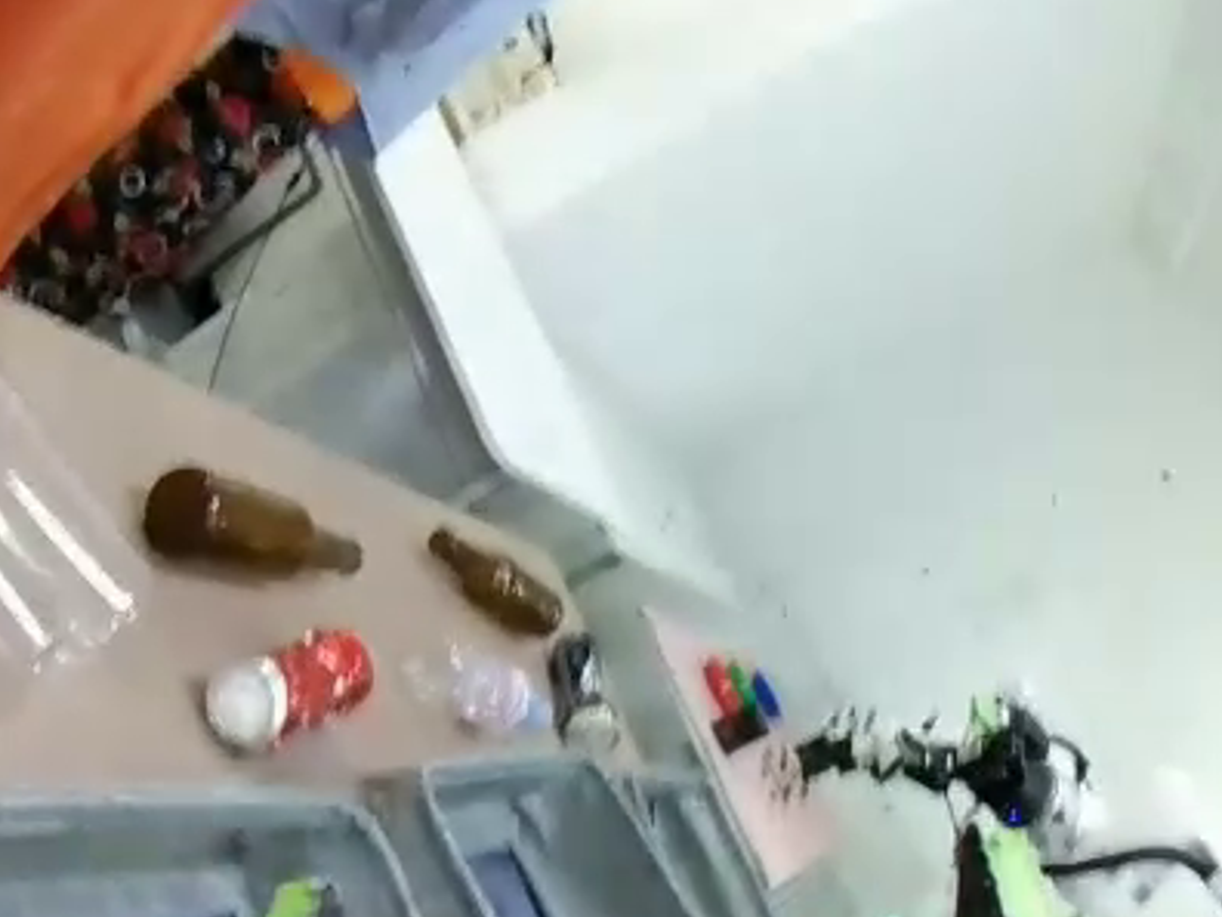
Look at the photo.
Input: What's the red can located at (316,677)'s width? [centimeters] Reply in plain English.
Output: Approximately 5 cm.
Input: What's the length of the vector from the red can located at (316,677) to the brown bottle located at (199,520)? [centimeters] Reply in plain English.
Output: Around 11 cm.
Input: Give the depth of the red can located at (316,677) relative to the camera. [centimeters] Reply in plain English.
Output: 63 cm or so.
